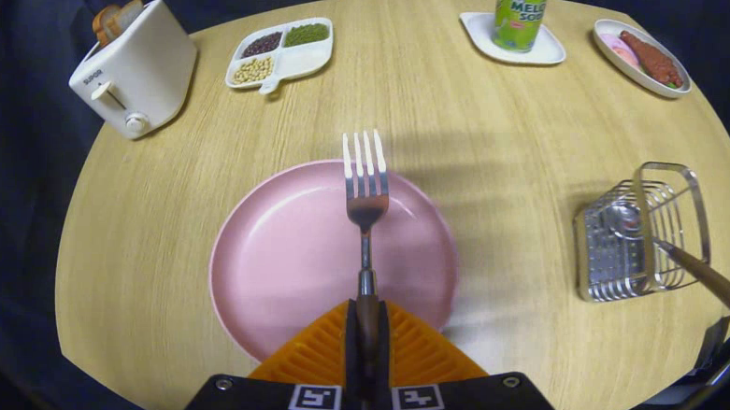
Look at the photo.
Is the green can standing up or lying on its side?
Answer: Standing upright
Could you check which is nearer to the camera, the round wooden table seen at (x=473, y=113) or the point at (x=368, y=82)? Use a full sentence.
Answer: In the depth comparison of the round wooden table seen at (x=473, y=113) and the point at (x=368, y=82), the closer one is the round wooden table seen at (x=473, y=113).
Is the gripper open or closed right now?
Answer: The gripper is closed around the handle of a fork.
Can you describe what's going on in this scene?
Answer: A gripper with orange fingers holds a fork over a pink plate on a light wooden table. Around it are a white toaster with bread, a divided dish of beans or grains, a green can on a white tray, and a dish with a reddish-brown food item. On the right is a metal wire basket with utensils in it.
